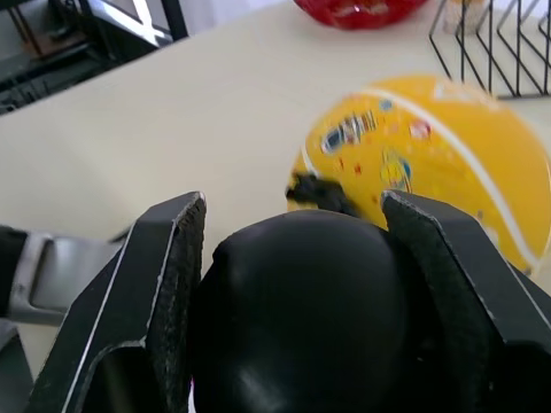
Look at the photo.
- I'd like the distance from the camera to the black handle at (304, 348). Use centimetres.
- The camera sees the black handle at (304, 348) at a depth of 7 cm.
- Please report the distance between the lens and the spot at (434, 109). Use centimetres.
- From the viewpoint of this photo, the spot at (434, 109) is 26 cm away.
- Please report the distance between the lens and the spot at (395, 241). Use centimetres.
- Looking through the camera, the spot at (395, 241) is about 9 cm away.
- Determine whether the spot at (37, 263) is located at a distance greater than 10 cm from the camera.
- yes
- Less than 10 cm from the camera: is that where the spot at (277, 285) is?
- yes
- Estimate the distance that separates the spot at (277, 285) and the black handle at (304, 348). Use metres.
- A string stretched from the spot at (277, 285) to the black handle at (304, 348) would measure 0.01 m.
